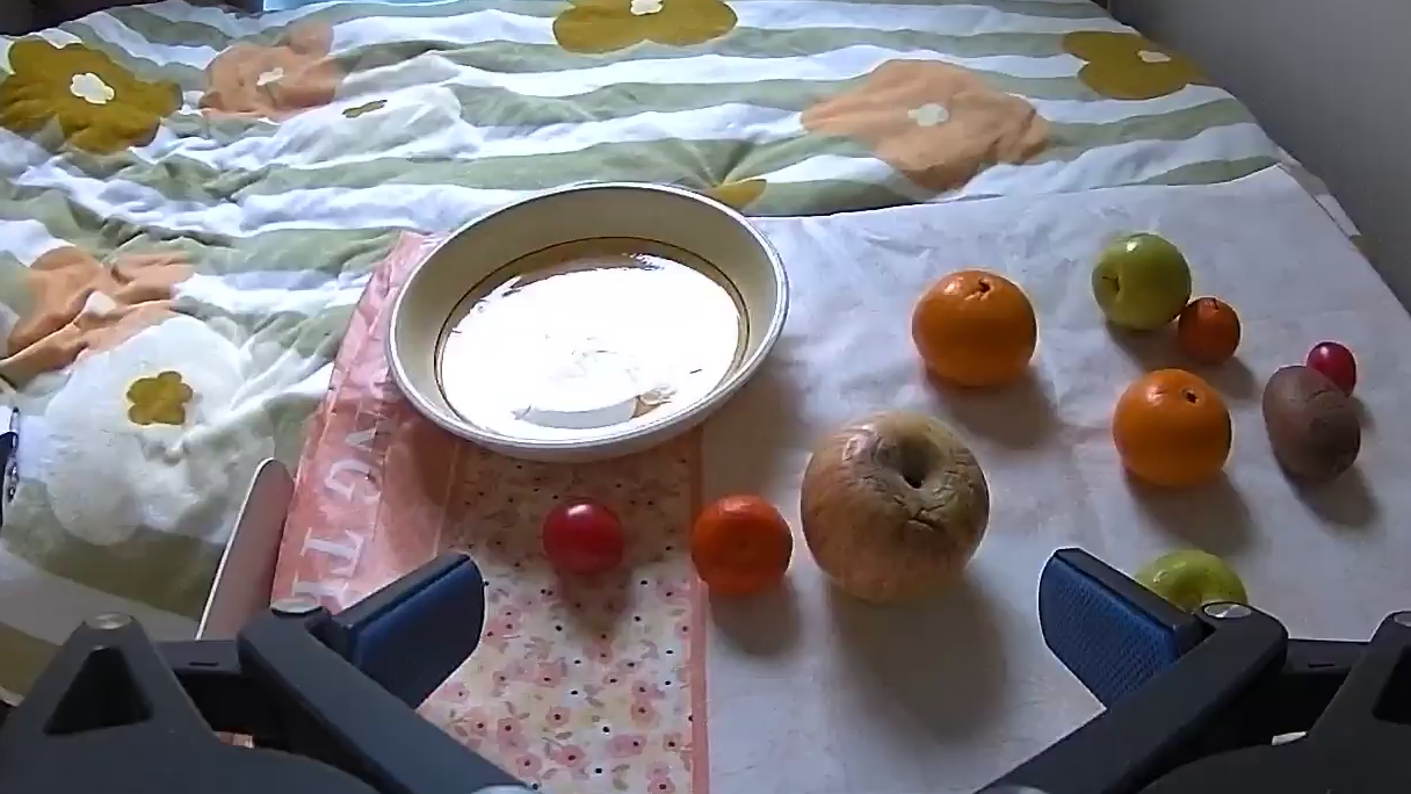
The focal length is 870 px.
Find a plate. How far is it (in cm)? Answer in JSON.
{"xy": [587, 318], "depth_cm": 44.6}
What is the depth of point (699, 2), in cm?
118.0
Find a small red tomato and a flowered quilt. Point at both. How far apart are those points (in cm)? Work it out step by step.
Small red tomato: at (580, 533), depth: about 33.1 cm
Flowered quilt: at (129, 224), depth: about 85.5 cm
Gap in the image plane: about 74.9 cm
Depth gap = 85.5 - 33.1 = 52.4 cm
Straight-line distance = sqrt(gap in the image plane^2 + depth gap^2) = sqrt(74.9^2 + 52.4^2) = 91.4 cm
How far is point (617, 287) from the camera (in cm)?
46.2
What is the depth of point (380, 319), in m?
0.436
